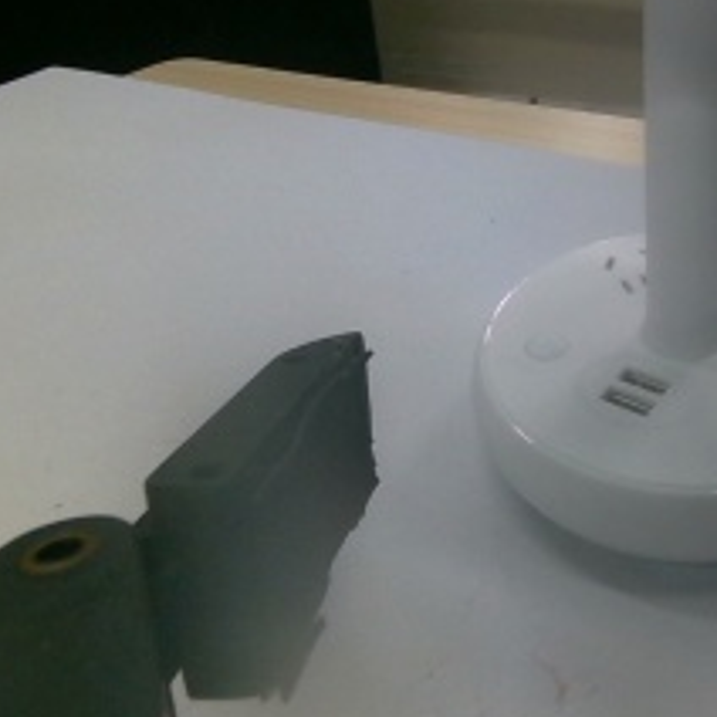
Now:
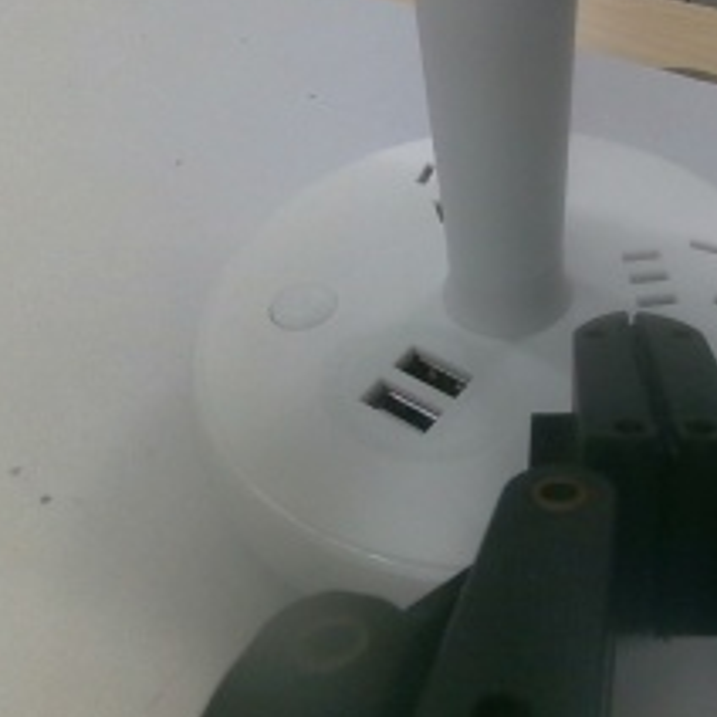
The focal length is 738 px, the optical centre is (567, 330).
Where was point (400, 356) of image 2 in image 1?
[619, 373]
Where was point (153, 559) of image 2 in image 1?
[451, 520]
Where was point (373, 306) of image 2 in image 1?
[595, 344]
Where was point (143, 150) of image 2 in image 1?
[380, 265]
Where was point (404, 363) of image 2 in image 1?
[622, 377]
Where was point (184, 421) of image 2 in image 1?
[452, 437]
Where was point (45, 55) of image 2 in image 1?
[294, 204]
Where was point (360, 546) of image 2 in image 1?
[619, 477]
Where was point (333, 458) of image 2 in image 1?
[590, 431]
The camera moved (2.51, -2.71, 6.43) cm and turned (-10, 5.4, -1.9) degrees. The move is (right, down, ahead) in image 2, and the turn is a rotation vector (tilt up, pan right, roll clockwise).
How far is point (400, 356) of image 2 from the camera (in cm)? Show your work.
Match in image 1: (619, 373)
Lens distortion: small
Without the rotation = (619, 373) rotated by (10, -5.4, 1.9) degrees = (550, 244)
Shift in x = 550 - 400 = 150 px
Pixels from centre = 550 - 567 = -17 px
Depth = (focal length * move right - pixels from centre * move ahead) / shift = (738 * 2.51 - (-17) * 6.43) / 150 = (1852.38 - (-109.31)) / 150 = 1961.69 / 150 = 13.1 cm
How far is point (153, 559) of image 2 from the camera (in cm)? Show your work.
Match in image 1: (451, 520)
Lens distortion: small
Without the rotation = (451, 520) rotated by (10, -5.4, 1.9) degrees = (379, 385)
Shift in x = 379 - 153 = 226 px
Pixels from centre = 379 - 567 = -188 px
Depth = (focal length * move right - pixels from centre * move ahead) / shift = (738 * 2.51 - (-188) * 6.43) / 226 = (1852.38 - (-1208.84)) / 226 = 3061.22 / 226 = 13.5 cm
